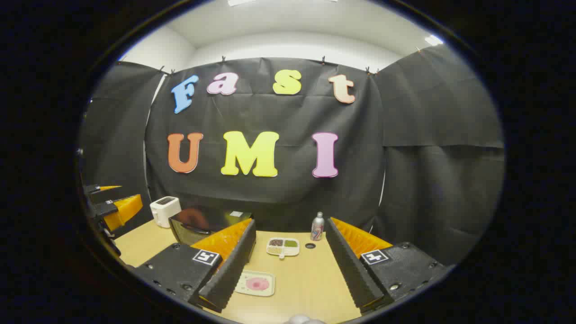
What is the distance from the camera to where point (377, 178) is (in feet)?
2.998

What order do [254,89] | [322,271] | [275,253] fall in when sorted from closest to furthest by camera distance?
[322,271] → [275,253] → [254,89]

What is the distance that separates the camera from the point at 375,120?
0.925 m

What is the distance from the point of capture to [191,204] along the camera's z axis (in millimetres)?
771

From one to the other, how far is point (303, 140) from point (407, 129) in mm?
714

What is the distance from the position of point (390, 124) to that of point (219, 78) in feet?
4.435

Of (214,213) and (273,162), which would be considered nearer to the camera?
(214,213)

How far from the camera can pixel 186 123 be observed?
2.425ft

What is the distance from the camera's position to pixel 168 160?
747 millimetres

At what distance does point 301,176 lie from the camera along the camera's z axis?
0.903m

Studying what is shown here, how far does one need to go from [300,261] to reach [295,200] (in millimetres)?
464

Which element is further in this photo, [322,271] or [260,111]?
[260,111]

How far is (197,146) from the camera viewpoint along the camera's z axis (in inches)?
31.52

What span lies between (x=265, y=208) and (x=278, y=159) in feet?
1.205

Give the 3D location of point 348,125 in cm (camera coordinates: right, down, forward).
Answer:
(41.5, -31.8, 90.9)

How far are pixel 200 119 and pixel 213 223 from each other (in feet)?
2.453

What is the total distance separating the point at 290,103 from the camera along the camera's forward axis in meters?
0.908

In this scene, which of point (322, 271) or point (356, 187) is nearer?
point (322, 271)

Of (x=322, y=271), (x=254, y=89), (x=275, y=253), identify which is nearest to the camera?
(x=322, y=271)

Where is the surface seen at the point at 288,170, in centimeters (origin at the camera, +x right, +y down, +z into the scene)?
(-0.2, 3.4, 90.7)

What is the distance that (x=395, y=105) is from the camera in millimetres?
748

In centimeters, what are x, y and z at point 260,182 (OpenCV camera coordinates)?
(-17.6, 11.9, 90.0)

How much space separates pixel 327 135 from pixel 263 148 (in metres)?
0.425
